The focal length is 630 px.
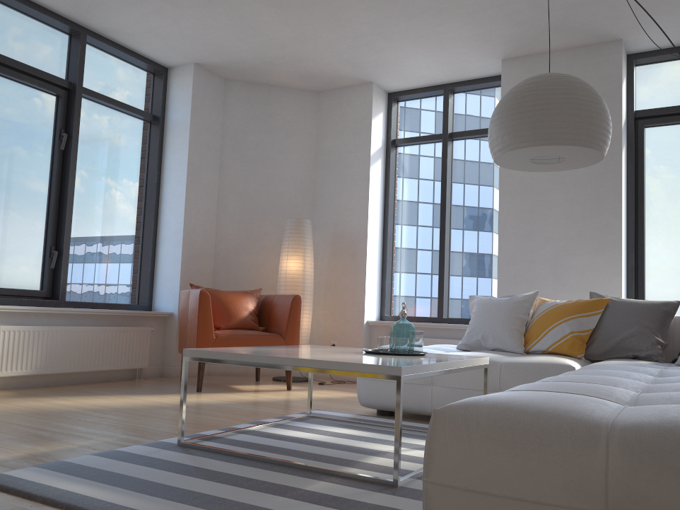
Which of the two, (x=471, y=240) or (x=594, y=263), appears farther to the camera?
(x=471, y=240)

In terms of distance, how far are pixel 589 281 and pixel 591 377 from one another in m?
3.01

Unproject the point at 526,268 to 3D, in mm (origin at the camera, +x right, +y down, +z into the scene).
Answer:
(1598, 116, 5388)

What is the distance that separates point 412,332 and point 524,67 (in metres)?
3.44

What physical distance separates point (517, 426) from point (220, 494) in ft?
3.64

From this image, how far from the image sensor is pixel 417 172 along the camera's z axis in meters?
6.51

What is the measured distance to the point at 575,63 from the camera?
537 cm

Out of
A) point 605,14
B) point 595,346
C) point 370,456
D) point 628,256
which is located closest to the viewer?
point 370,456

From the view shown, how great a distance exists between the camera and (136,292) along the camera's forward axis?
5969 mm

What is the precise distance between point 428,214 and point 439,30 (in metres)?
1.88

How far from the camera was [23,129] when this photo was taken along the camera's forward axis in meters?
5.01

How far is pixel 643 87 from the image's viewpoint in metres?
5.51

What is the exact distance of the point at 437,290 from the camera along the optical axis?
6.26m

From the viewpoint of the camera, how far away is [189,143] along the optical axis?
597 cm

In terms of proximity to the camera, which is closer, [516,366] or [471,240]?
[516,366]

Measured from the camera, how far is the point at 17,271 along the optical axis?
4.94 meters

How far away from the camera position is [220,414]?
12.5 ft

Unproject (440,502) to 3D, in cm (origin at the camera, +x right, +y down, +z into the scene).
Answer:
(24, 58, 147)

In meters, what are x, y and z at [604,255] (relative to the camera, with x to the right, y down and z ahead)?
(2.14, 0.01, 5.09)

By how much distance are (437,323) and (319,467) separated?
11.5 feet

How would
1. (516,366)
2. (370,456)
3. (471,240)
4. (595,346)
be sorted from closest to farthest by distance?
(370,456) → (516,366) → (595,346) → (471,240)

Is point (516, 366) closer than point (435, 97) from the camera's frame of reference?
Yes

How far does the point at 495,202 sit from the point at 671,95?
1.73 meters
